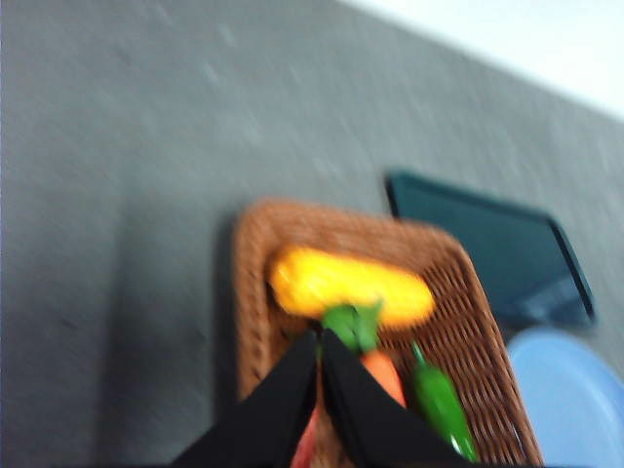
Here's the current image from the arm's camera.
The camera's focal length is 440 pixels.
**Question:** i need the depth for point (221, 75)
[mm] Return JSON.
**Answer:** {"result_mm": 443}

**Question:** What distance separates point (89, 453) from the camera, in mm? Return JSON.
**Answer:** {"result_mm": 230}

**Question:** Could you check which is nearer to the camera, point (150, 129) or point (427, 404)? Return JSON.
**Answer:** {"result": "point (427, 404)"}

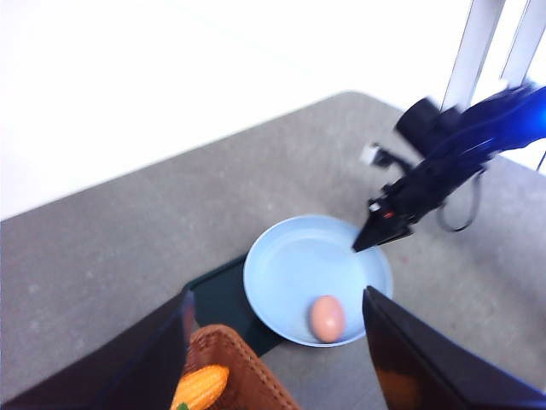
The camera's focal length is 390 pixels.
**Question:** i need the depth for point (369, 275)
[mm] Return JSON.
**Answer:** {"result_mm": 623}

**Question:** What distance separates point (276, 288) from the camera, in mm? Return JSON.
**Answer:** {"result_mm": 608}

**Question:** Could you check which is nearer to the camera, point (524, 333) or point (175, 247)? Return JSON.
**Answer:** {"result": "point (524, 333)"}

